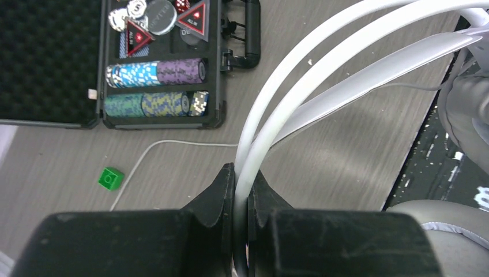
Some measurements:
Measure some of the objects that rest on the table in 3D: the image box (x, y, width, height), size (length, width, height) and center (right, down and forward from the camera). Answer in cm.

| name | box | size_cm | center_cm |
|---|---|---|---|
| green cube | [98, 167, 27, 24] | [3.7, 3.6, 2.3] | [-24.3, 7.3, 45.8] |

